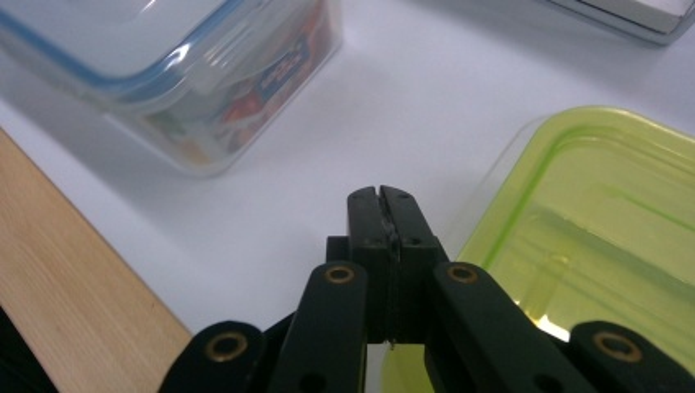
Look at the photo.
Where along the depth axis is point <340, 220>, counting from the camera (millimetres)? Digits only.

158

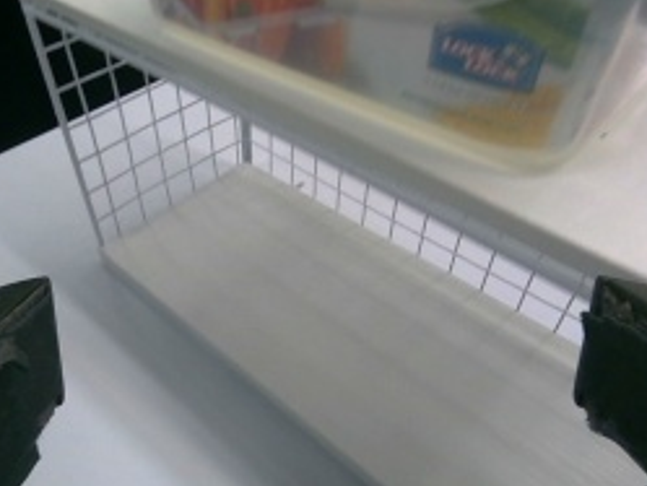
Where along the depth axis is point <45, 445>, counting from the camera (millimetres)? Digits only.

309

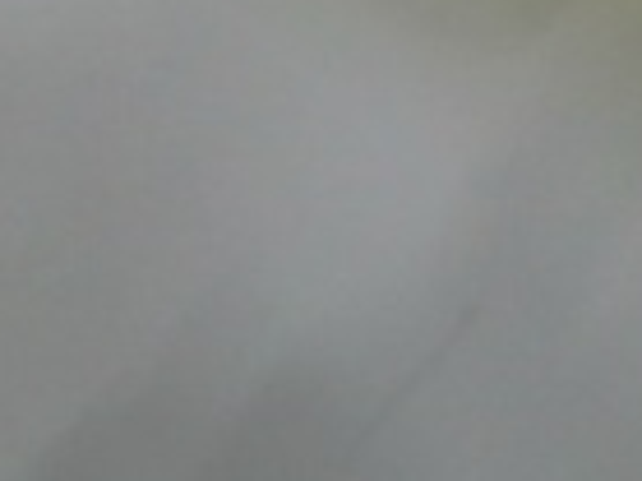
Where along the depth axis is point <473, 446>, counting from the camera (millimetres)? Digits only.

141

